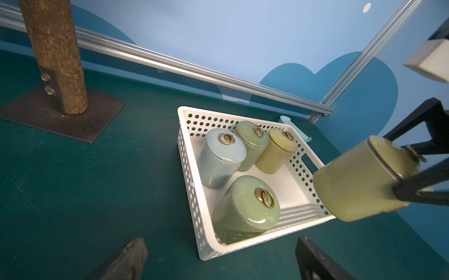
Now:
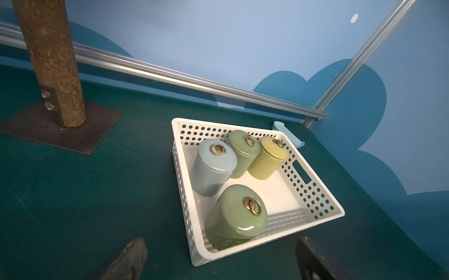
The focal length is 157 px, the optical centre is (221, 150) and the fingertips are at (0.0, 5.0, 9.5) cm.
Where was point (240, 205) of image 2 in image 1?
[252, 197]
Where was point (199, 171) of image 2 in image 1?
[206, 162]
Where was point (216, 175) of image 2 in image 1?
[225, 165]
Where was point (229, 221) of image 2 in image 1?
[241, 213]
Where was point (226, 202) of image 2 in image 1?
[237, 193]
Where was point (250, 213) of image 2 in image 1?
[262, 205]
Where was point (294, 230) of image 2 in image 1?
[305, 225]
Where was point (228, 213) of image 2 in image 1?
[239, 204]
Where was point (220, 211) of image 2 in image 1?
[230, 203]
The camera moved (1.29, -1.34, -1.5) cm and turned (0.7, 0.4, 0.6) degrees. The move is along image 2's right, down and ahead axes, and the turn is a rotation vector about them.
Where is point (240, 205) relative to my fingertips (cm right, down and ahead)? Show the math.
Same point in image 1: (252, 197)
Lens distortion: small
Corrected for the turn = (252, 197) rotated by (-0.7, -0.4, -0.6) degrees = (251, 199)
Disparity in x = 251 - 240 = 11 px
Pixels from centre = 251 - 221 = 30 px
Depth = (focal length · move right - pixels from centre · move ahead) / disparity = (157 · 1.29 - 30 · (-1.5)) / 11 = (202.53 - (-45)) / 11 = 247.53 / 11 = 22.5 cm
Right of the camera ≈ 2.7 cm
Down from the camera ≈ 7.3 cm
Offset = (right, down, depth) - fingertips = (2.7, 7.3, 22.5) - (0.0, 5.0, 9.5) = (2.7, 2.3, 13.0) cm
Between the fingers? no
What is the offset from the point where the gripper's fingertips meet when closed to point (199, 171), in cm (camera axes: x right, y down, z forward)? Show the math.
Same point in image 1: (206, 162)
Lens distortion: small
Corrected for the turn = (206, 162) rotated by (-0.7, -0.4, -0.6) degrees = (205, 164)
Disparity in y = 164 - 171 = -7 px, too small to triangulate
Estimated depth ≈ 28.0 cm
Right of the camera ≈ -3.9 cm
Down from the camera ≈ 3.4 cm
Offset = (right, down, depth) - fingertips = (-3.9, 3.4, 28.0) - (0.0, 5.0, 9.5) = (-3.9, -1.6, 18.5) cm
Between the fingers? no
